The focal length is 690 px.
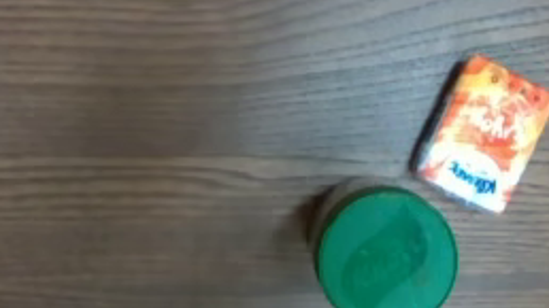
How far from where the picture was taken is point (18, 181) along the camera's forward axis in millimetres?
401

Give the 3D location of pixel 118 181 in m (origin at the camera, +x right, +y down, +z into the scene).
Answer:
(-0.085, 0.015, 0.400)

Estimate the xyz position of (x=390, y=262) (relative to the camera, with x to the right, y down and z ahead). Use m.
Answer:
(0.053, 0.050, 0.313)

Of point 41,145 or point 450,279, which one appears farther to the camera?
point 41,145

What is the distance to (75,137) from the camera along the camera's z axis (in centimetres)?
39.9

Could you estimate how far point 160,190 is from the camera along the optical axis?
0.40m

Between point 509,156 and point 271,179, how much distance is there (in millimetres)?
134

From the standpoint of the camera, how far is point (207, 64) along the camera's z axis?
39.6 centimetres

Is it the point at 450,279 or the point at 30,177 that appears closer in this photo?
the point at 450,279

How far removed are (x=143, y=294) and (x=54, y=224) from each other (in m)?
0.06

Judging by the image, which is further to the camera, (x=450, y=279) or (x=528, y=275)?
(x=528, y=275)

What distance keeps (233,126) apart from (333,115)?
0.06m

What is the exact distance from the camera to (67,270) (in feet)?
1.32

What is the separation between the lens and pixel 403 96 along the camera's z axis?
39.3 centimetres

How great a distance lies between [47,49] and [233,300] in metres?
0.17

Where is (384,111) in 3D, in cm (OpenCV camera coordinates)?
(6.4, -2.4, 39.4)

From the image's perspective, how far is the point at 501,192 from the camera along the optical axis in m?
0.36

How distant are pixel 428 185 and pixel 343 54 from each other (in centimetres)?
9.0

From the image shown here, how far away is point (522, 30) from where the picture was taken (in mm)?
390

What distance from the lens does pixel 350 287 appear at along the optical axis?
31.3 centimetres

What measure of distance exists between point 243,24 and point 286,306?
162mm
